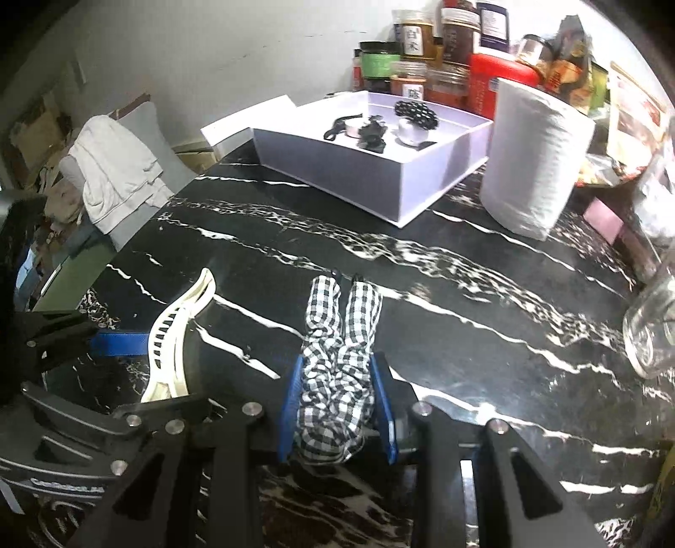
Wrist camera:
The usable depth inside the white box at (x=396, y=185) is 5.5 centimeters.
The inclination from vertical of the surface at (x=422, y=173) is 0°.
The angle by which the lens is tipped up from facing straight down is 40°.
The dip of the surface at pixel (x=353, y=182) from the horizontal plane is 89°.
